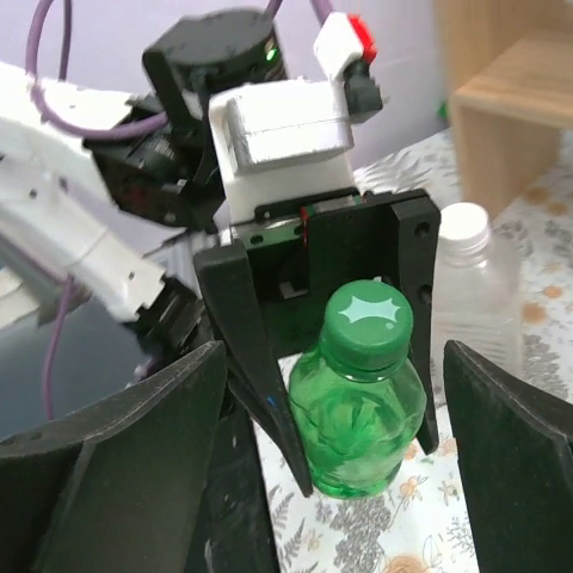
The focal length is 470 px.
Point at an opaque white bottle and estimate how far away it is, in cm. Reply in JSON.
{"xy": [476, 275], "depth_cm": 34.9}
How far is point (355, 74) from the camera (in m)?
0.17
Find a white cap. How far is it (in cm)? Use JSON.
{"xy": [463, 232], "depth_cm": 33.4}
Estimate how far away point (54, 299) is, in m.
0.83
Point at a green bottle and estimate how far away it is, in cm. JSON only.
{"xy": [357, 394], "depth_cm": 17.5}
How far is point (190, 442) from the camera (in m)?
0.11
